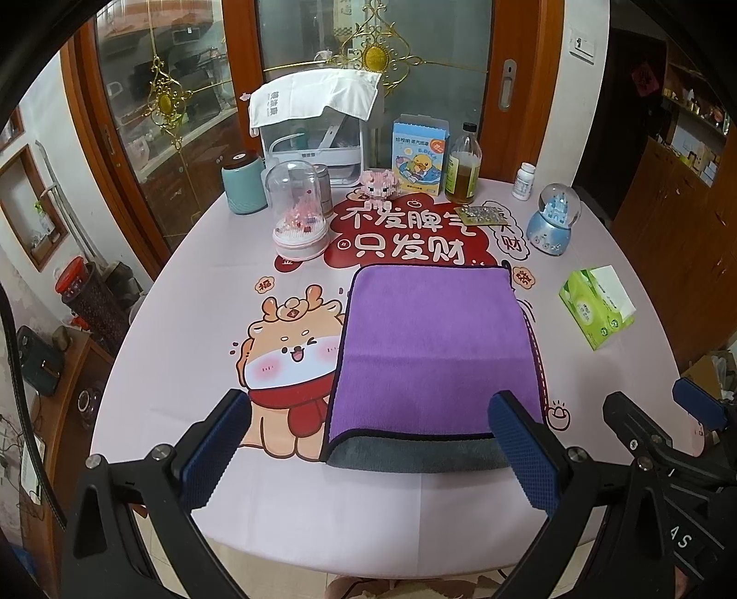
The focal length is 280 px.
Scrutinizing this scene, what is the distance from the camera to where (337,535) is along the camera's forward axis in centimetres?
24.5

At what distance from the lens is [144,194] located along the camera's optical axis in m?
0.871

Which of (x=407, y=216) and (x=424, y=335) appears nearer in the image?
(x=424, y=335)

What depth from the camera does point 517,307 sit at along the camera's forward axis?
1.387 ft

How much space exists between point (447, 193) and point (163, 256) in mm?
1303

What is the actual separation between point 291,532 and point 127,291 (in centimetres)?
161.7

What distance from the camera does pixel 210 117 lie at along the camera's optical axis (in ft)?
2.153

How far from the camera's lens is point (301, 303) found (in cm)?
44.7

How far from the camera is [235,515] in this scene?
9.91 inches

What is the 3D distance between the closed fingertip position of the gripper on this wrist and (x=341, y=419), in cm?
22.4

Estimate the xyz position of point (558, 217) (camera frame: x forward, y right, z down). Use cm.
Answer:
(46.3, 39.6, -19.4)

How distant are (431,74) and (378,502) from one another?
0.897m

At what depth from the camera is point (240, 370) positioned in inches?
14.76

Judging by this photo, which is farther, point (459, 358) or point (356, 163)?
point (356, 163)

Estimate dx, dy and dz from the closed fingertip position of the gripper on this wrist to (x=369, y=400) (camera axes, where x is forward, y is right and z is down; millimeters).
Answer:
(214, 4, 76)

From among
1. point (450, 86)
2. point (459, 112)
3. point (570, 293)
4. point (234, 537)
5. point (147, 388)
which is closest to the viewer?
point (234, 537)

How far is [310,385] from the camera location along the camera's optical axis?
362 mm

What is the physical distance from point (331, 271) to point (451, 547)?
1.497ft

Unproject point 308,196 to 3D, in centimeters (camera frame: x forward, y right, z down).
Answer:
(45.1, -9.9, -19.8)

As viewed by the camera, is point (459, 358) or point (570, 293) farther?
point (570, 293)

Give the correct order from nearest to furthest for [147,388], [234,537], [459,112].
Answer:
[234,537], [147,388], [459,112]

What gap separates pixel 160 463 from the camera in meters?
0.058

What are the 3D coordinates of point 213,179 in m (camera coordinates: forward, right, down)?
(0.866, -0.574, -0.499)

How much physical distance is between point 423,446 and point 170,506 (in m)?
0.292

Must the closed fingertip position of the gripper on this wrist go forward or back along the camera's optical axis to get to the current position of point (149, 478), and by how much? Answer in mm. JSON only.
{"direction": "back", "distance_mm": 80}

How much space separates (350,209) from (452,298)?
31.7cm

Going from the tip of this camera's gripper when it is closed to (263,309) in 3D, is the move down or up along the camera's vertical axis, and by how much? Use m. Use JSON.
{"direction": "up", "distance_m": 0.038}
